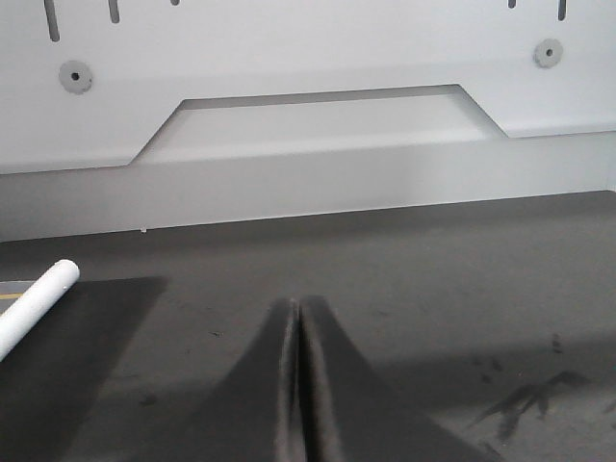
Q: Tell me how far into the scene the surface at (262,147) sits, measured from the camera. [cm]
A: 90.5
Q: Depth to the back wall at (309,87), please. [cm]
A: 86.5
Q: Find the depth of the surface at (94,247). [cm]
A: 84.1
